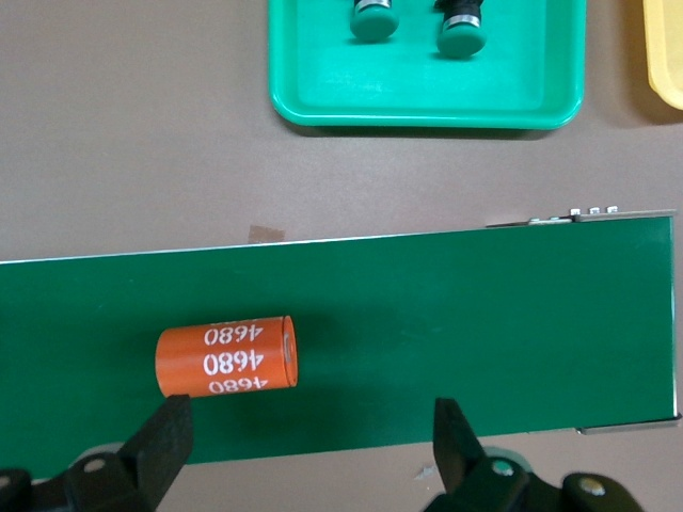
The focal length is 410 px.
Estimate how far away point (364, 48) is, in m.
0.344
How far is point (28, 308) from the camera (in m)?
0.274
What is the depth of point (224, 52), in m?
0.338
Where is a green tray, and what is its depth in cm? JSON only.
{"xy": [331, 79], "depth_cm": 34.4}
